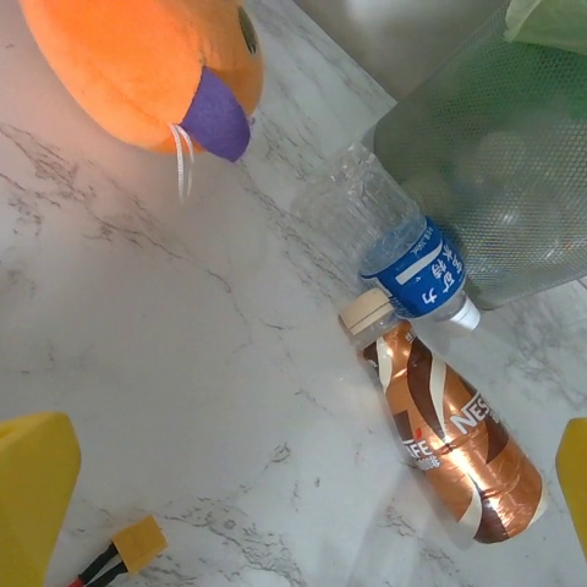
### From the camera's angle, does the brown nescafe bottle at (481, 473) head right if it's pushed at the orange plush toy?
(a) no
(b) yes
a

### If this image were spun half a turn, would the gripper appear right of the orange plush toy?
(a) no
(b) yes
a

### If this photo were flipped upside down, would the orange plush toy appear below the brown nescafe bottle at (481, 473)?
(a) yes
(b) no
a

### If the brown nescafe bottle at (481, 473) were knocked straight sideways toward the farther of the photo's left and right edges, which edge would it head for, right or left?
(a) right
(b) left
b

